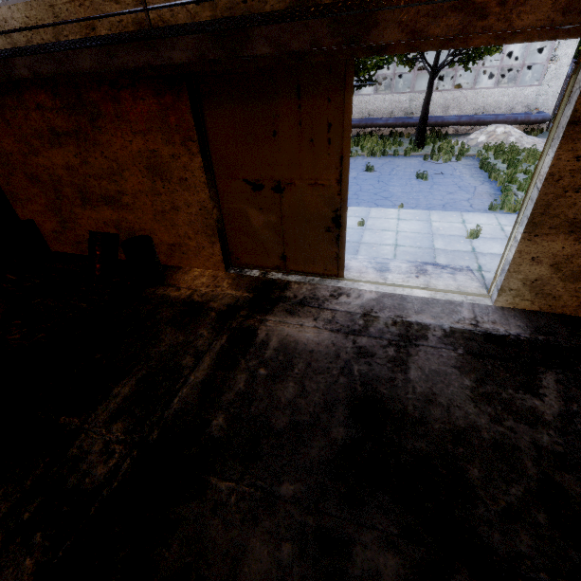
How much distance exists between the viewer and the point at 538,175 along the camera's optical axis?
4.52 m

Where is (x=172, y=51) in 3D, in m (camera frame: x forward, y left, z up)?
(2.72, 1.05, 2.12)

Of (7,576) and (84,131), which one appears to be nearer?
(7,576)

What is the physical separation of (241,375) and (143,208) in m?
4.67

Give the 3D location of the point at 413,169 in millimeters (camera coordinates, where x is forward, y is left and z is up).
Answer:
(15322, -6196, 6089)

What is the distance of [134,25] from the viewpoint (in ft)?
16.0

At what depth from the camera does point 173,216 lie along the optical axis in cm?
676

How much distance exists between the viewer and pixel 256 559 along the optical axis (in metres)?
2.80

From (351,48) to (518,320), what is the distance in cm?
499

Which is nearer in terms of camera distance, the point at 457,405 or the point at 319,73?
the point at 457,405

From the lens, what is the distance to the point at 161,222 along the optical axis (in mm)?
6957

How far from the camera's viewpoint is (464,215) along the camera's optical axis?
10.1m

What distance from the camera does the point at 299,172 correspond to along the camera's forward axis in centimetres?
567

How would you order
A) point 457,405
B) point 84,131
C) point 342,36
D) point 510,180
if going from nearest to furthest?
point 342,36
point 457,405
point 84,131
point 510,180

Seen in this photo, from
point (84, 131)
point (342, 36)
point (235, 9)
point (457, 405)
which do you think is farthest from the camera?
point (84, 131)

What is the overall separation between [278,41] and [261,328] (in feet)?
13.4

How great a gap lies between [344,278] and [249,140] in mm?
3313

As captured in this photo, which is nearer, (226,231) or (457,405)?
(457,405)

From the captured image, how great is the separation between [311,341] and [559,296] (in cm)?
431

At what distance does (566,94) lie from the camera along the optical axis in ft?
13.3

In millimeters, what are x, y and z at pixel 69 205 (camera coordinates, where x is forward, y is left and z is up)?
(7560, 5482, 2110)

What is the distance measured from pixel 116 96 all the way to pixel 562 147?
7216mm

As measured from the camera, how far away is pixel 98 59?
295 centimetres
